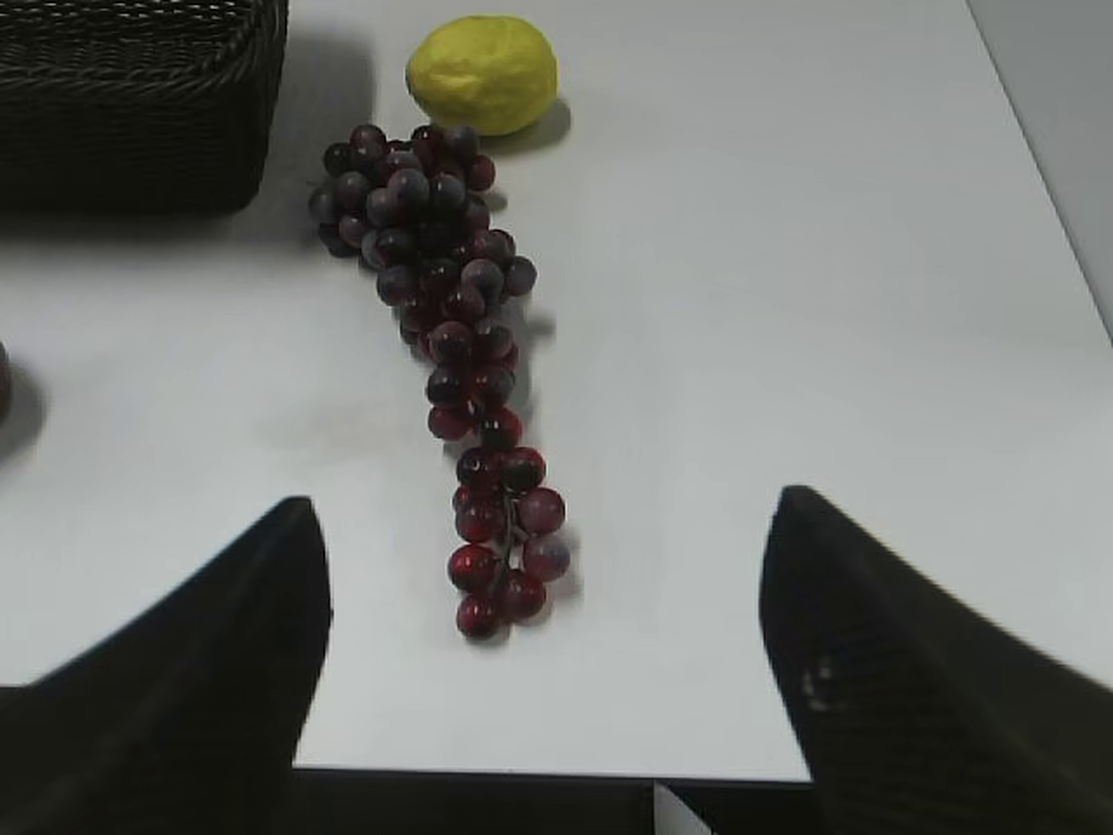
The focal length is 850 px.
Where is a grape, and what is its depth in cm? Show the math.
Location: (543, 505)
Edges: (541, 487), (541, 533)
Span in the image = 533 - 487 = 46 px
Actual span ≈ 1.9 cm
Depth = focal length * actual span / span in the image = 850 * 1.9 / 46 = 35.1 cm
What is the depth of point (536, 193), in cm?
52.5
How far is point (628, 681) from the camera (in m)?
0.34
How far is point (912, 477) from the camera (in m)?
0.39
